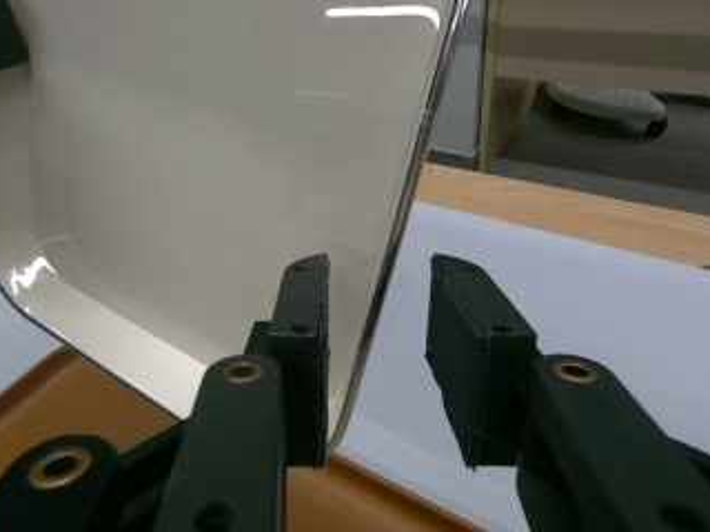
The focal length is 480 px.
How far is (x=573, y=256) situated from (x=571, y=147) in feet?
4.765

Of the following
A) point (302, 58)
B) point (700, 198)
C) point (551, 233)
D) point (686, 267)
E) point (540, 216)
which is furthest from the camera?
point (700, 198)

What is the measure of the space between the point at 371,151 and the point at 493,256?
0.251m

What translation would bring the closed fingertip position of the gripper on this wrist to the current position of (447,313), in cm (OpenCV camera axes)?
(1.3, 0.3, -2.0)

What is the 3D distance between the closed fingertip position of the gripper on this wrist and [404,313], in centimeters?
20.7

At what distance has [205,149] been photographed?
0.520 ft

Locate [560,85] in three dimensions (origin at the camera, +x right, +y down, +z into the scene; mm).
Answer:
(730, -645, 1735)

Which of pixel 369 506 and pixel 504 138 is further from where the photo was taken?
pixel 504 138

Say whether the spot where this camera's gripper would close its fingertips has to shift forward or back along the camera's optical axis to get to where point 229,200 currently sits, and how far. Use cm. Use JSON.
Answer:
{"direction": "forward", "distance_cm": 4.6}

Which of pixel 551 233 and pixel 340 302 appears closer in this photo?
pixel 340 302

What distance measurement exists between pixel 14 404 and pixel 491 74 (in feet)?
4.431

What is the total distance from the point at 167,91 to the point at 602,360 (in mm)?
258

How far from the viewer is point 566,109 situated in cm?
181.4

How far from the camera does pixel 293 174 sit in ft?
0.449

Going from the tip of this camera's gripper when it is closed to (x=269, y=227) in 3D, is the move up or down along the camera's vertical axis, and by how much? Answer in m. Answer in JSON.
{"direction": "up", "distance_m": 0.019}

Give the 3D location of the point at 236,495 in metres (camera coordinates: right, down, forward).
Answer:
(-0.011, 0.022, 0.046)

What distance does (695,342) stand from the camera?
27.8cm

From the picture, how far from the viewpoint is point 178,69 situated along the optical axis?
0.509ft

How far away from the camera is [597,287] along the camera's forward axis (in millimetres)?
318

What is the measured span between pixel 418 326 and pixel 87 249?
192 mm

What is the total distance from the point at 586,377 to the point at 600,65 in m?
1.371

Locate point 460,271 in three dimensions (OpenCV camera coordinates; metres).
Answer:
(0.021, 0.001, 0.098)

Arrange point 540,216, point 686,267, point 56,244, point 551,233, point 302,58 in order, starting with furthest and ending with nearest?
point 540,216 → point 551,233 → point 686,267 → point 56,244 → point 302,58

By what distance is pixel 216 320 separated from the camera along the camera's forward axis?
0.577ft

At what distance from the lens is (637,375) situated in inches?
10.47

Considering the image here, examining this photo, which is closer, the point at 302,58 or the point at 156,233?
the point at 302,58

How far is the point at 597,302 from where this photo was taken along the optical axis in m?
0.307
